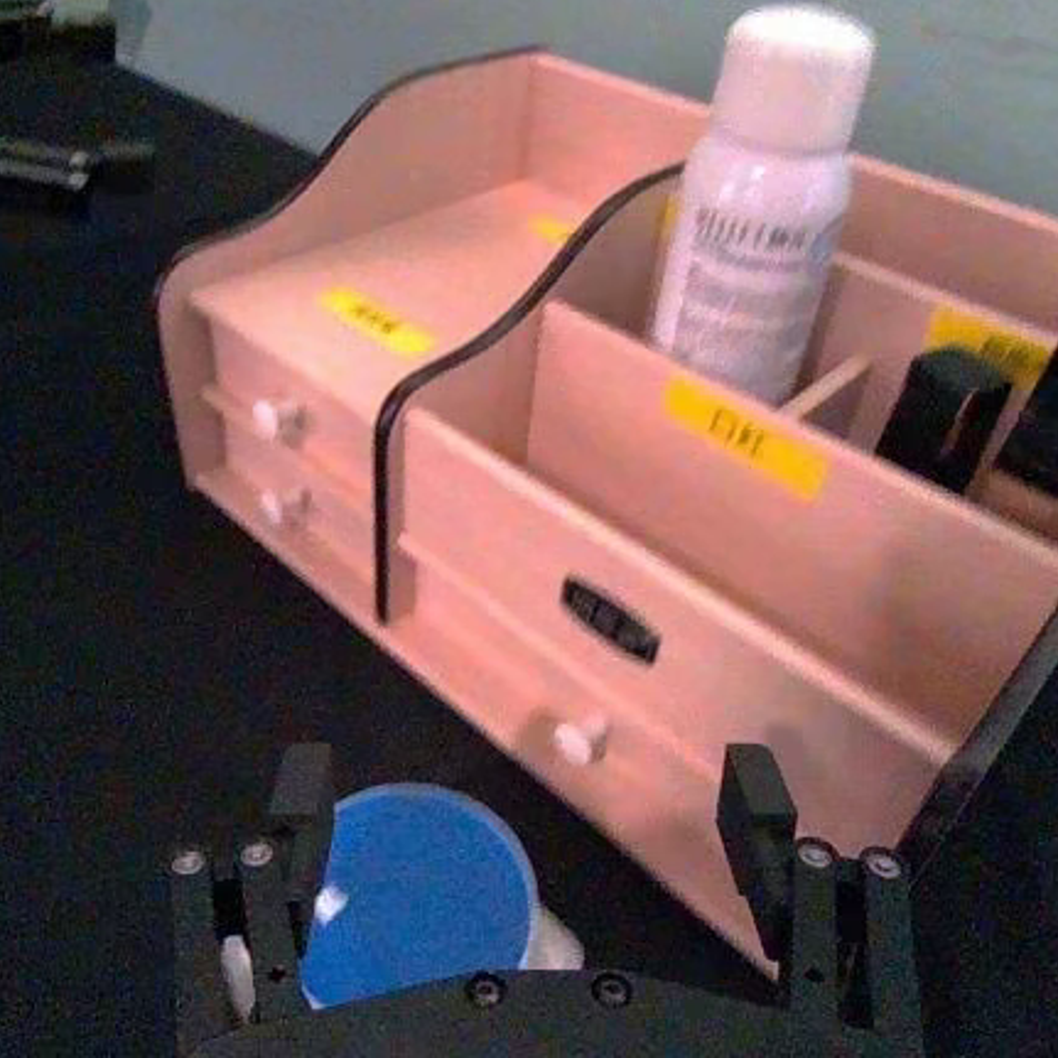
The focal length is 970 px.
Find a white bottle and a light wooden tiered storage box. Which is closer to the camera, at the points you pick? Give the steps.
White bottle: at (764, 187), depth ≈ 23.9 cm
Light wooden tiered storage box: at (420, 396), depth ≈ 27.3 cm
Depths: 23.9 < 27.3
Closer: white bottle
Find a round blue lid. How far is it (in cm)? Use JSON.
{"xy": [430, 892], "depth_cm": 19.7}
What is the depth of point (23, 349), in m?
0.449
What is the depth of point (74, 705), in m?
0.295
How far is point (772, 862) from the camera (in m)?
0.140
